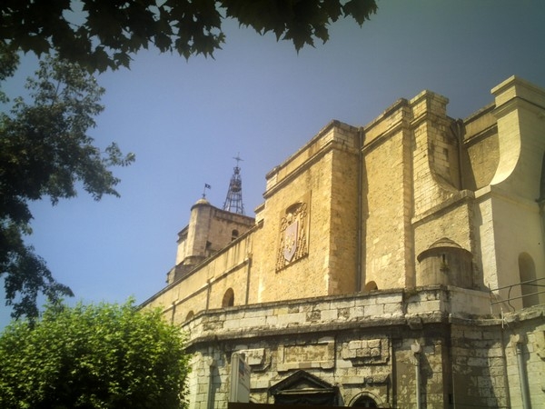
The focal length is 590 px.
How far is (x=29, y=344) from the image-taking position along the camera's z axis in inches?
471

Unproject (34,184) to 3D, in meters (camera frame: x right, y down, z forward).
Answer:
(-6.99, -0.57, 17.41)

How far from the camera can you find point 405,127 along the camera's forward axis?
57.9 ft

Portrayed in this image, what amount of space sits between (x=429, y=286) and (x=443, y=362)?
4.86 ft

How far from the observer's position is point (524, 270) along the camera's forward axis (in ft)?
46.3

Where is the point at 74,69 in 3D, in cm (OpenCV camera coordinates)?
(-634, -431, 1889)

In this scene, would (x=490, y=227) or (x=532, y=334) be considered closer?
(x=532, y=334)

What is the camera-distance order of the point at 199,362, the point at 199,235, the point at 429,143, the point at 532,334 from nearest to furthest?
the point at 532,334 → the point at 199,362 → the point at 429,143 → the point at 199,235

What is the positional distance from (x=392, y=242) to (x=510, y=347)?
5.77m

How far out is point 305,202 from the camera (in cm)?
1994

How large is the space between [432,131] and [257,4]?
44.8ft

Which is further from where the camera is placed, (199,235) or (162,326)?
(199,235)

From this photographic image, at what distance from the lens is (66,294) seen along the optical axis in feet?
65.1

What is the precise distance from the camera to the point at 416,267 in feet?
51.0

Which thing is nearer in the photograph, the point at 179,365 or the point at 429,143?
the point at 179,365

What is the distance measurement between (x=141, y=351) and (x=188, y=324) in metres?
3.05

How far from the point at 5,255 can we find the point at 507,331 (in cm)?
1451

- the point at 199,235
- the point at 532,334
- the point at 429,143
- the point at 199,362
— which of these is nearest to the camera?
the point at 532,334

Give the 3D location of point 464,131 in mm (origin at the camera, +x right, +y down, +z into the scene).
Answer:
(5787, -2203, 17812)

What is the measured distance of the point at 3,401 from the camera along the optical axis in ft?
36.6

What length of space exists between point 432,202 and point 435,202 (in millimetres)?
117

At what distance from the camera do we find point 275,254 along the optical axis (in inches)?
827

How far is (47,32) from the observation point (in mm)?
4613
